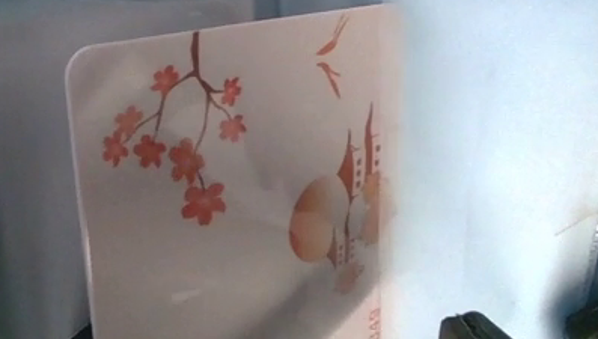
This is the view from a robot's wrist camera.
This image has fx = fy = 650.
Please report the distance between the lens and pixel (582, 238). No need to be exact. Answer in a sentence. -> In camera coordinates, pixel (582, 238) has a depth of 13 cm.
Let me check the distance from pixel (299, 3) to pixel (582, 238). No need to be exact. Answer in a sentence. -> From pixel (299, 3) to pixel (582, 238) it is 7 cm.
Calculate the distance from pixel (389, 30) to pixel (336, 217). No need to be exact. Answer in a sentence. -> The distance from pixel (389, 30) to pixel (336, 217) is 3 cm.
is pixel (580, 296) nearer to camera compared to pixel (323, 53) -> No.
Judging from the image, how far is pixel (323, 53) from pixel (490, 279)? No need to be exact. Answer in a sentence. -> The estimated distance from pixel (490, 279) to pixel (323, 53) is 6 cm.
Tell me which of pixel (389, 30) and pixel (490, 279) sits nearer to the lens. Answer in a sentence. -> From the camera's viewpoint, the closer of pixel (389, 30) and pixel (490, 279) is pixel (389, 30).
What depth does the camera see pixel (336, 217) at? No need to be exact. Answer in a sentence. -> The distance between the lens and pixel (336, 217) is 10 cm.
